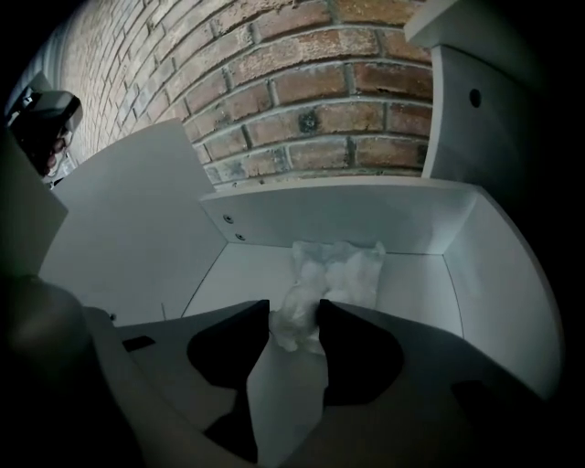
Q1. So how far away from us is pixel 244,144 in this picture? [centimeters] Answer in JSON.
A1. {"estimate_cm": 24.3}

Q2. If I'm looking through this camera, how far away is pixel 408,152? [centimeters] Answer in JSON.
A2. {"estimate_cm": 17.3}

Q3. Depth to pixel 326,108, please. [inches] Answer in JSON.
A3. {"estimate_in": 6.6}

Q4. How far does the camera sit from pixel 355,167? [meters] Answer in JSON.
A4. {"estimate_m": 0.225}

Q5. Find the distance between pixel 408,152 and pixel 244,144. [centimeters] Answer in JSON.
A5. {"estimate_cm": 30.3}

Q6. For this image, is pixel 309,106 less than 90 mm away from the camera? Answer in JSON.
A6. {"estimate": false}

